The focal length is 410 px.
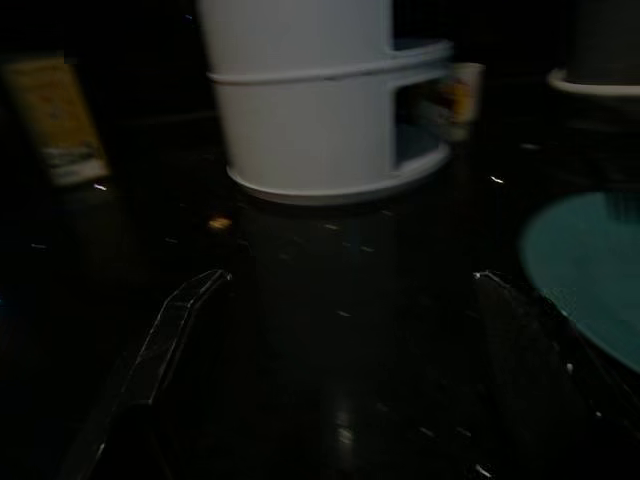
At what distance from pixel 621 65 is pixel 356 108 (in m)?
0.317

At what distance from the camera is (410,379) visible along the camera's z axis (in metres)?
0.190

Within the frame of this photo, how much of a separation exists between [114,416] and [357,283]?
0.210m

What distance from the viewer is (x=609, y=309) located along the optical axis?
0.206 m

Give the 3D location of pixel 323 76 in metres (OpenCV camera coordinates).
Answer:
(0.000, -0.120, 0.315)

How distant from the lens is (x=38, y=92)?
1.478ft

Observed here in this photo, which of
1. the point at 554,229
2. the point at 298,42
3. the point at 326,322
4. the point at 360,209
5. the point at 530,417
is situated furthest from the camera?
the point at 360,209

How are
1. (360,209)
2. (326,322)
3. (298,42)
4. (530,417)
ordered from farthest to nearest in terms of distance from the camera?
(360,209) → (298,42) → (326,322) → (530,417)

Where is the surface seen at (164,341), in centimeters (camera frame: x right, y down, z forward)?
(-2.8, 1.9, 7.3)

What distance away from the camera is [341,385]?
192 millimetres

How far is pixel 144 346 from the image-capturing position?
7.2 centimetres

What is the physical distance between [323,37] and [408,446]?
10.76 inches

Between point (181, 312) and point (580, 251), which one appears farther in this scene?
point (580, 251)

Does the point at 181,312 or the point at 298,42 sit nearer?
the point at 181,312

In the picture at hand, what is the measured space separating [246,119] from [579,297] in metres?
0.285

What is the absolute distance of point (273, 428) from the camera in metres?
0.175

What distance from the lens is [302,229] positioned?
13.30 inches

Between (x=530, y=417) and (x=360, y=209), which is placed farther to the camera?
(x=360, y=209)

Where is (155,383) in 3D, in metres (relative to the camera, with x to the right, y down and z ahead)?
(-0.027, 0.024, 0.065)

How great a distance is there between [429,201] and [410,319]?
161 mm

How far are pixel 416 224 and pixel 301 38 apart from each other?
0.167 m

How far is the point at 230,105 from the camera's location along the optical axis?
1.215 feet

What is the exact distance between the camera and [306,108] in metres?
0.332
